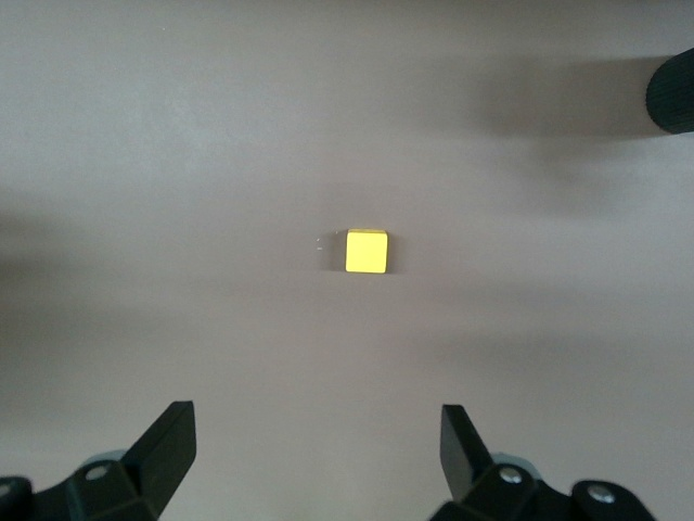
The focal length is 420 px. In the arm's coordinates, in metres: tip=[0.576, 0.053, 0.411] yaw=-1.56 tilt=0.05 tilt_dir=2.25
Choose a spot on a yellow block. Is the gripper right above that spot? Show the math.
Yellow block: at (367, 244)
Spot straight below the gripper: (349, 267)
Gap right in the picture: about 0.022 m
Gap up in the picture: about 0.029 m
Picture right, in the arm's axes = (cos(yaw), sin(yaw)) = (cos(-1.56), sin(-1.56)) = (0.011, -1.000)
Picture up, in the arm's axes = (-sin(yaw), cos(yaw)) = (1.000, 0.011)
Move = gap right * picture right + gap up * picture up = 0.022 * (0.011, -1.000) + 0.029 * (1.000, 0.011) = (0.029, -0.022) m
Target = tip + move = (0.576, 0.053) + (0.029, -0.022) = (0.605, 0.031) m
Length of the move = sqrt(0.029^2 + (-0.022)^2) = 0.036 m
Lined up (within 0.02 m)? 0.036 >= 0.02, so no
